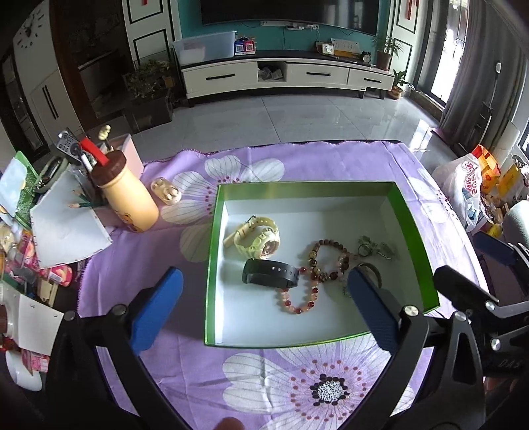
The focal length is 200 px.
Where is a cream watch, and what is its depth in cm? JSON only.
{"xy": [258, 241], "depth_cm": 25.8}
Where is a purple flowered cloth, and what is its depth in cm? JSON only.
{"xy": [297, 380], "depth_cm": 18.4}
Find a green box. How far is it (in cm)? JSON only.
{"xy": [211, 264], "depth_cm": 21.3}
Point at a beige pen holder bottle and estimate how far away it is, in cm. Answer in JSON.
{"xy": [124, 195], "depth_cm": 25.0}
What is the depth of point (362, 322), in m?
0.222
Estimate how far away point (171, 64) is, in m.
1.237
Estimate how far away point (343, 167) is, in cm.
40.2
